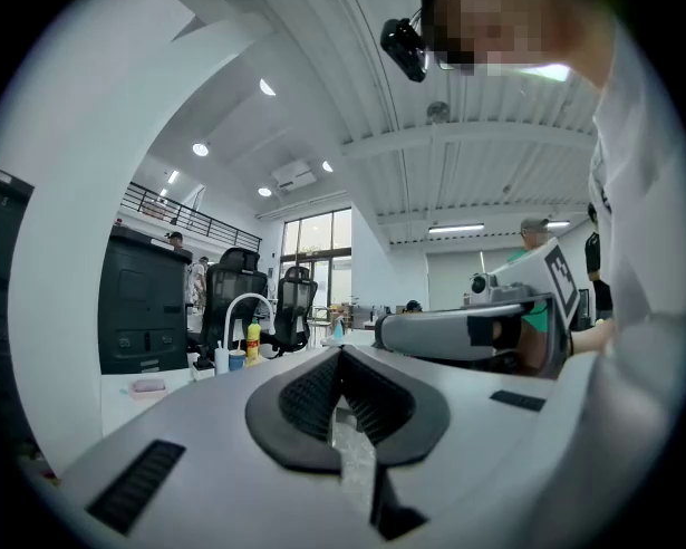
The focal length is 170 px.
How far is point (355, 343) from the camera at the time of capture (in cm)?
125.4

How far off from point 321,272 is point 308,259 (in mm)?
760

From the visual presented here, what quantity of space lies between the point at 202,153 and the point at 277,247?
13.381ft

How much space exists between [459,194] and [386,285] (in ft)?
9.758

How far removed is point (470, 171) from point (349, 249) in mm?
3996

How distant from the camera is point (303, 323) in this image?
162.2 cm

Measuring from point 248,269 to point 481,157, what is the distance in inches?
113.92

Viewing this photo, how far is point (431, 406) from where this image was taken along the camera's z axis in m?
0.047

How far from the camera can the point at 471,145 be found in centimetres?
138.3

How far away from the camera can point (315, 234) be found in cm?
596.5

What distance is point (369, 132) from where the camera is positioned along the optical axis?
1.489m

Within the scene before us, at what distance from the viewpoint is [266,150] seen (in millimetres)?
3708

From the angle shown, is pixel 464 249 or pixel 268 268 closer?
pixel 464 249

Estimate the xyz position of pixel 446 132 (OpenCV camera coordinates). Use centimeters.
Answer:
(102.2, -137.5, 116.8)

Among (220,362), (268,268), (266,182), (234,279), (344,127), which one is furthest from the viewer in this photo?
(268,268)

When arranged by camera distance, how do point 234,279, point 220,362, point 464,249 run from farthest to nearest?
point 464,249 → point 234,279 → point 220,362

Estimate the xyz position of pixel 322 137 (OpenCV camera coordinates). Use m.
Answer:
(-0.196, -1.362, 1.373)

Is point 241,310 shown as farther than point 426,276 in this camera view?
No

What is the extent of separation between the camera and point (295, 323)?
5.016 ft

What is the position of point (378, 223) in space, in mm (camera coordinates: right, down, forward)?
(734, -1040, 3304)

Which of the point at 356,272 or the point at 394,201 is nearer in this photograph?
the point at 394,201

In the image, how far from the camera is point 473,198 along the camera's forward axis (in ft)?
7.760

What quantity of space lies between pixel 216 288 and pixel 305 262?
5.038 metres
